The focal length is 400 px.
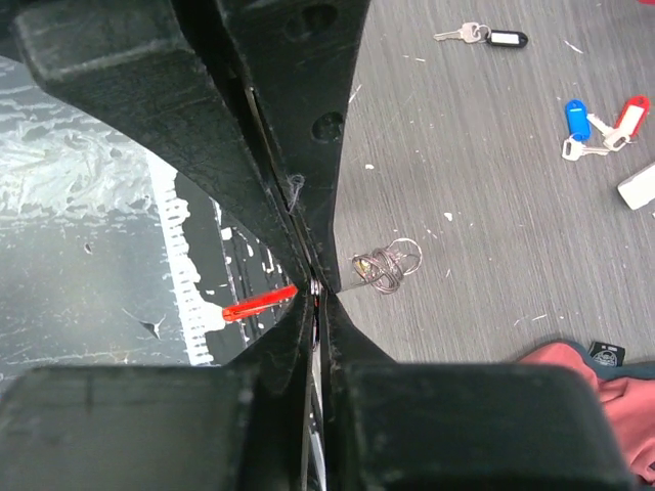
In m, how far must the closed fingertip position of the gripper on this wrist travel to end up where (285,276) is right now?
0.33

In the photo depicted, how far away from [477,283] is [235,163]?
41.8 cm

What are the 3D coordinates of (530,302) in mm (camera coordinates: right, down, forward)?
(236, 59, 451)

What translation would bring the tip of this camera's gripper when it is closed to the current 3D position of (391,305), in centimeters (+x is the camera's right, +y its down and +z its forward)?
(8.1, 4.5, 30.9)

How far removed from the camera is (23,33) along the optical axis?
0.05 meters

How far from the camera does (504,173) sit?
456 mm

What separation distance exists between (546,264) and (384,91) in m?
0.27

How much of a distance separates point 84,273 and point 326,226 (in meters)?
0.45

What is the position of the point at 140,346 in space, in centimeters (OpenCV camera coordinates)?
(-21.3, 11.3, 46.9)

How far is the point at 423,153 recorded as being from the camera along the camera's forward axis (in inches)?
18.15

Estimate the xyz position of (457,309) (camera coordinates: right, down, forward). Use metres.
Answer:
(0.154, 0.067, 0.455)

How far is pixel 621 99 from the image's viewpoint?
1.480 ft

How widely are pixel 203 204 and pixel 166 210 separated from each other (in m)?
0.04

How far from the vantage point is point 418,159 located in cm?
46.1

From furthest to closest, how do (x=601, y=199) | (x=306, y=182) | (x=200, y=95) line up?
(x=601, y=199) > (x=306, y=182) > (x=200, y=95)

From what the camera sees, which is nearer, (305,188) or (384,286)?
(305,188)

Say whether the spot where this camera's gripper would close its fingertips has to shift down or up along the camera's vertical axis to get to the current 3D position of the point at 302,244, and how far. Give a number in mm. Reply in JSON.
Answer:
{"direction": "up", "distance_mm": 19}

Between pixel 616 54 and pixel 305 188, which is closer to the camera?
pixel 305 188

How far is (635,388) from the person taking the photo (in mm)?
33

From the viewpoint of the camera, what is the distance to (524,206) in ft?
1.49

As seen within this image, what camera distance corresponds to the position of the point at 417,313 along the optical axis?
45.7 centimetres

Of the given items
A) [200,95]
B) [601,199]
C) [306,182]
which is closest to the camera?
[200,95]

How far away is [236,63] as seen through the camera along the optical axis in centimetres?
6.7

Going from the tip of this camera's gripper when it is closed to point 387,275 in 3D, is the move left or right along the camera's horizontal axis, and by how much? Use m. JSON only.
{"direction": "right", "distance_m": 0.077}

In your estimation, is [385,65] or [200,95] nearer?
[200,95]

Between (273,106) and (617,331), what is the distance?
516 mm
